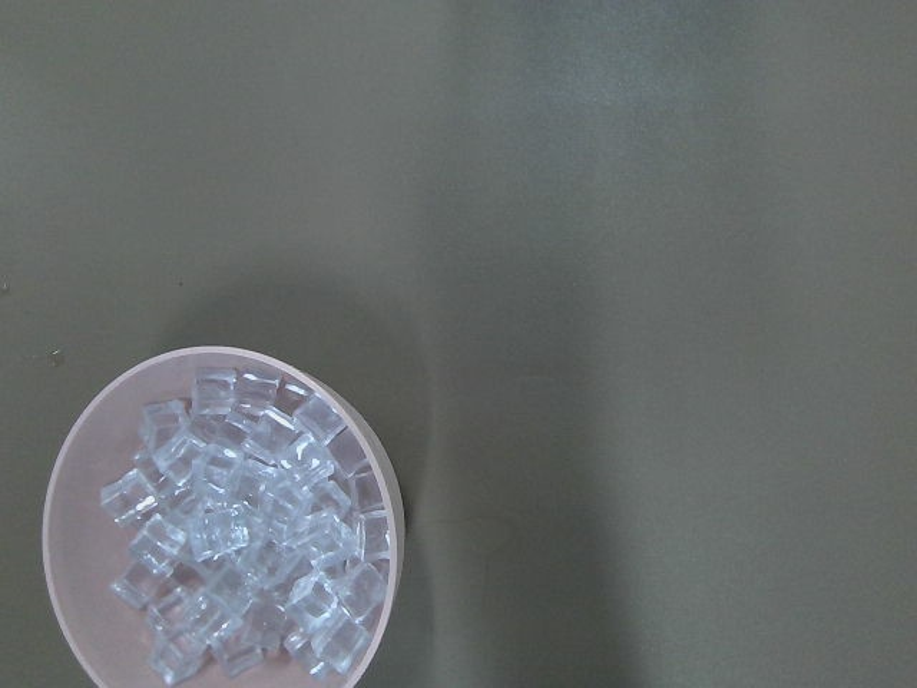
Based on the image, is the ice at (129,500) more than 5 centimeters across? No.
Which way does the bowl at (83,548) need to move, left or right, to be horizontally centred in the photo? Right.
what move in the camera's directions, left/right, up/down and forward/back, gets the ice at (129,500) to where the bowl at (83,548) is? Left: 1.9 centimeters, then down: 2.3 centimeters, then back: 1.3 centimeters.
